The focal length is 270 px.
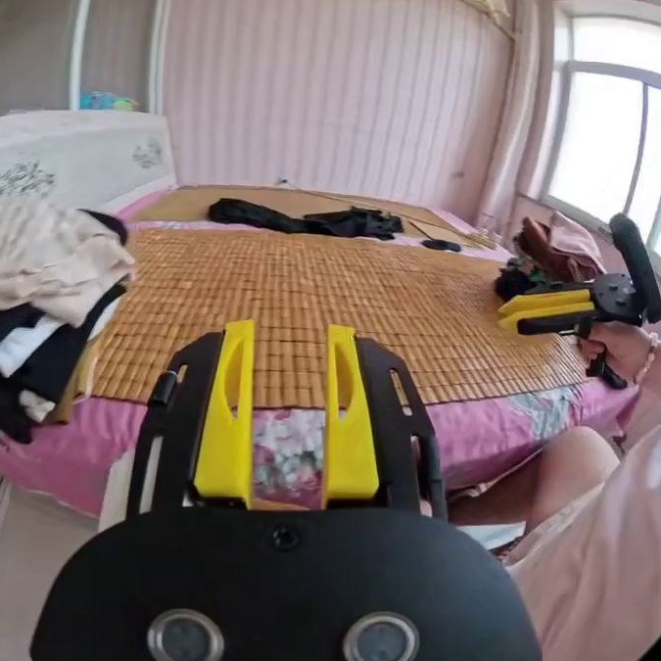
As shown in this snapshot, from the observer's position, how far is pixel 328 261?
40.63 inches

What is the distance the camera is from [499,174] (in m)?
2.15

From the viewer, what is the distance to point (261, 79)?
1523 mm

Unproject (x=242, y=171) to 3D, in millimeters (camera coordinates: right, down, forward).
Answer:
(-691, -1296, 1938)

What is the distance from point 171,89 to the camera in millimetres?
1370

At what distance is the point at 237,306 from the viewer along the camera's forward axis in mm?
692

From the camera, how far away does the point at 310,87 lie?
164.7cm

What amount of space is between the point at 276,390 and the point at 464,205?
286.0cm

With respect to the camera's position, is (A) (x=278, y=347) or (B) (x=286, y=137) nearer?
(A) (x=278, y=347)

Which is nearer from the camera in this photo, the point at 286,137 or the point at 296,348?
the point at 296,348

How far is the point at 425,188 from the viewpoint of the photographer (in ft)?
7.72

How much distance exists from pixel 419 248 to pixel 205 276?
1082 mm

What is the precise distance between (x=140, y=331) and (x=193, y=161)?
1.95 metres

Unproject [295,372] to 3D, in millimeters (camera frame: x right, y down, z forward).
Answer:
(-71, 86, 556)

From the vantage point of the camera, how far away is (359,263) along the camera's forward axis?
1060 millimetres

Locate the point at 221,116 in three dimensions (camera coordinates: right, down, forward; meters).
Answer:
(-0.794, -1.665, 1.622)

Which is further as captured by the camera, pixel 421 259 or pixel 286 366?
pixel 421 259

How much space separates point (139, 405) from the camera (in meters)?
0.41

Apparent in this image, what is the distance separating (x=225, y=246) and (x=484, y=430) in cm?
103.5

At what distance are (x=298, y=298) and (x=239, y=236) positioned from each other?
1.722ft

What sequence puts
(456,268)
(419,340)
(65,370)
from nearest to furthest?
(65,370) → (419,340) → (456,268)

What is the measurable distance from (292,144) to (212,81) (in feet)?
2.74

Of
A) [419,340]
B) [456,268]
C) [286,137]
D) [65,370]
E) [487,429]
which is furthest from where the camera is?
[286,137]
